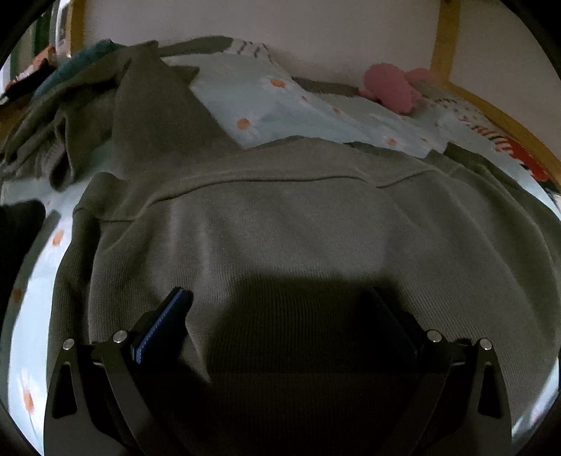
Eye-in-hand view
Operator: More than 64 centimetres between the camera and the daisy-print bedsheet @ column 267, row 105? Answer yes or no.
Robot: No.
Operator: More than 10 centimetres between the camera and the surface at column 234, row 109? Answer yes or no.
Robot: Yes.
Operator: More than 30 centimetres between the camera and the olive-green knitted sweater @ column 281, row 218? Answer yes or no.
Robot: No.
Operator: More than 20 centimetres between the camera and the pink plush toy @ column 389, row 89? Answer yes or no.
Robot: Yes.
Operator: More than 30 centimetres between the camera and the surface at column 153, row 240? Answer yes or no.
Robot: No.
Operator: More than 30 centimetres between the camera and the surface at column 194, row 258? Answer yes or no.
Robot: No.
